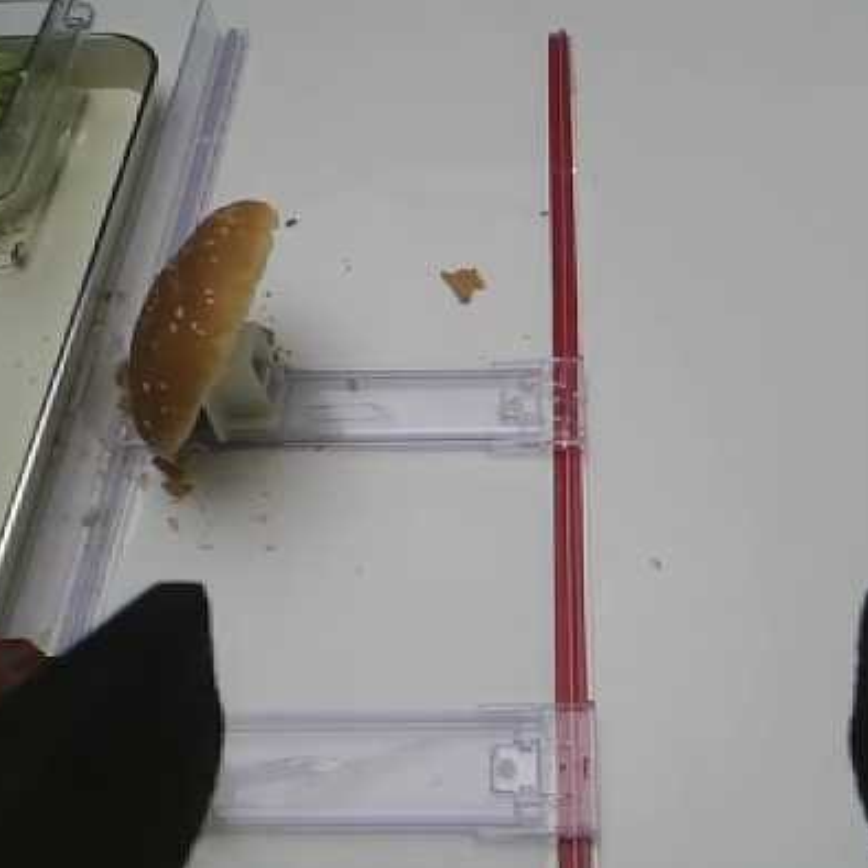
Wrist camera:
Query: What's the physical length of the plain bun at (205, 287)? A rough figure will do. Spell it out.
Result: eight centimetres
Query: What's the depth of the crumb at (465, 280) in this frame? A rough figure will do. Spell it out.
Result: forty-five centimetres
